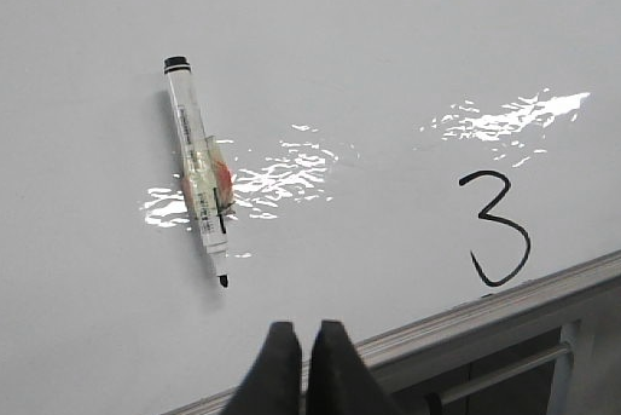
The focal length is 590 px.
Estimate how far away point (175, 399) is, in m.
0.352
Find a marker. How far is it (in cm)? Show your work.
Pixel: (204, 194)
Edges: (186, 60), (222, 285)
Size in the image = √((222 − 186)² + (285 − 60)²) = 228 px
Actual size ≈ 13.3 cm
Depth = focal length × actual size ÷ size in the image = 590 × 13.3 ÷ 228 = 34.4 cm
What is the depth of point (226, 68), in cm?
37.7
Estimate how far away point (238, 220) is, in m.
0.371
